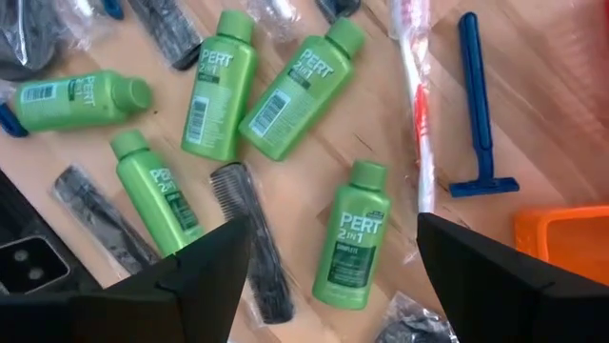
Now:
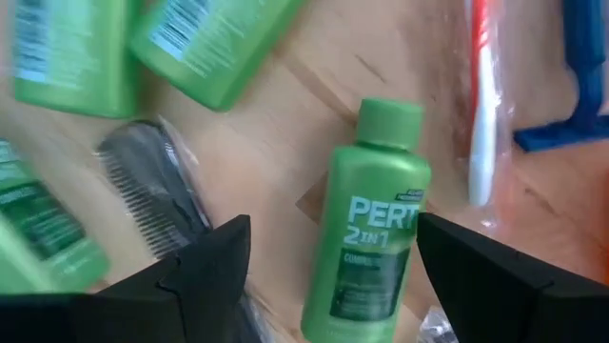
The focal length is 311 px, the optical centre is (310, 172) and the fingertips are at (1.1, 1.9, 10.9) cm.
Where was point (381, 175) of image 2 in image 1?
[362, 203]
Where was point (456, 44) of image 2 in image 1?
[412, 131]
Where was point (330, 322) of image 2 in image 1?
[328, 285]
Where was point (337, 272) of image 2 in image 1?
[332, 254]
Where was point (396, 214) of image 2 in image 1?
[366, 224]
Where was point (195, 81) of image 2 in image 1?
[267, 147]
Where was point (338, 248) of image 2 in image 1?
[334, 240]
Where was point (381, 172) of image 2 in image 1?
[362, 201]
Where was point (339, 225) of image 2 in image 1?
[335, 227]
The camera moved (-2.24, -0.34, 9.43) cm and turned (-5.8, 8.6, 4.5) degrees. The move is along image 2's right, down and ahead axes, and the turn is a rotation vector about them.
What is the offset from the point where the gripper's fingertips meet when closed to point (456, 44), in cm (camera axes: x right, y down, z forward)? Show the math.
In image 1: (412, 131)
Lens distortion: small
Corrected for the turn = (412, 131) rotated by (5.8, -8.6, -4.5) degrees = (359, 94)
Disparity in x = 359 - 456 = -97 px
Pixels from centre = 359 - 310 = 49 px
Depth = (focal length * move right - pixels from centre * move ahead) / disparity = (311 * (-2.24) - 49 * 9.43) / (-97) = (-696.64 - 462.07) / (-97) = -1158.71 / (-97) = 11.9 cm
Right of the camera = (x - centre x) * depth / focal length = (456 - 310) * 11.9 / 311 = 5.6 cm
Down from the camera = (y - centre y) * depth / focal length = (44 - 172) * 11.9 / 311 = -4.9 cm
Offset = (right, down, depth) - fingertips = (5.6, -4.9, 11.9) - (1.1, 1.9, 10.9) = (4.5, -6.8, 1.0) cm
Would the fingertips close on that exact spot? no
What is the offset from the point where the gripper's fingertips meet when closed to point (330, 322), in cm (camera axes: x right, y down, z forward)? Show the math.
In image 1: (328, 285)
Lens distortion: small
Corrected for the turn = (328, 285) rotated by (5.8, -8.6, -4.5) degrees = (289, 251)
Disparity in y = 251 - 322 = -71 px
Pixels from centre = 251 - 172 = 79 px
Depth = (focal length * move down - pixels from centre * move ahead) / disparity = (311 * (-0.34) - 79 * 9.43) / (-71) = (-105.74 - 744.97) / (-71) = -850.71 / (-71) = 12.0 cm
Right of the camera = (x - centre x) * depth / focal length = (330 - 310) * 12.0 / 311 = 0.8 cm
Down from the camera = (y - centre y) * depth / focal length = (322 - 172) * 12.0 / 311 = 5.8 cm
Offset = (right, down, depth) - fingertips = (0.8, 5.8, 12.0) - (1.1, 1.9, 10.9) = (-0.3, 3.9, 1.1) cm
Would the fingertips close on that exact spot? no
